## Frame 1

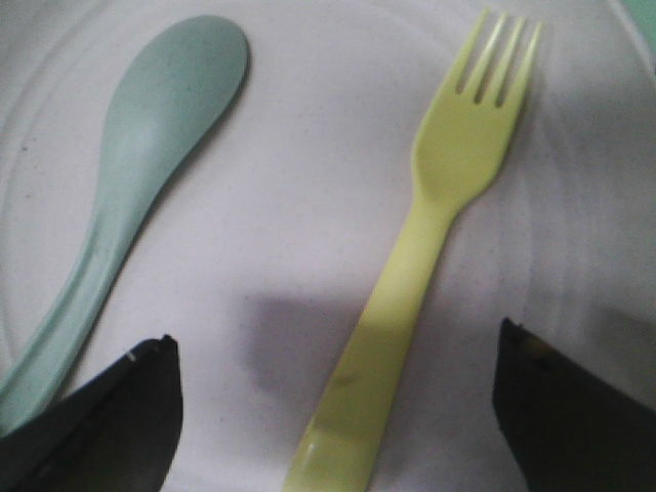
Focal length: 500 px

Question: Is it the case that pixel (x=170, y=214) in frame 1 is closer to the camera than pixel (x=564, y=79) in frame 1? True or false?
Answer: false

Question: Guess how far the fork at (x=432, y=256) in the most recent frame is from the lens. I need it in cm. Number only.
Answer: 14.5

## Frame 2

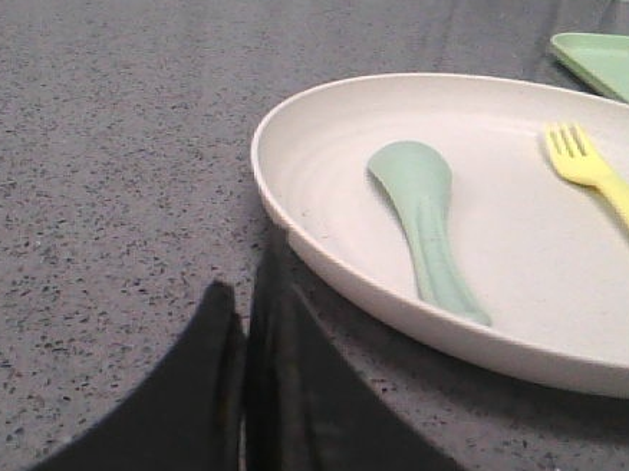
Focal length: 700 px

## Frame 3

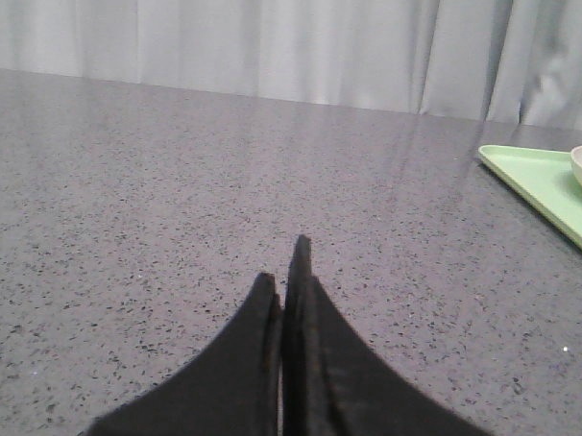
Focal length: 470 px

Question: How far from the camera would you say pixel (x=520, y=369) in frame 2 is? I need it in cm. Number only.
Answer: 20.9

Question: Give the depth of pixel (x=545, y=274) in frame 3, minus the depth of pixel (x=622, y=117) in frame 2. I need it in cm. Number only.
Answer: -5.3

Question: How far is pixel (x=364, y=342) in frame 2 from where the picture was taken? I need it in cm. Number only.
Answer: 23.1

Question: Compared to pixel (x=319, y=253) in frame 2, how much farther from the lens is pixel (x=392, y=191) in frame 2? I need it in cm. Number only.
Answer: 7.0

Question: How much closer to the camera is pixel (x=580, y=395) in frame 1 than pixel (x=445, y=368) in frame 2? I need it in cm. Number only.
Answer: 14.2

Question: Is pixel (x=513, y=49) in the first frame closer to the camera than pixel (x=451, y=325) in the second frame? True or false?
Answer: true

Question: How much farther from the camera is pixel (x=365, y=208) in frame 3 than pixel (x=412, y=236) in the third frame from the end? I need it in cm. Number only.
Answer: 24.0

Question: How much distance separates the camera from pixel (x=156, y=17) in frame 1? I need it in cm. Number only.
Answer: 16.3

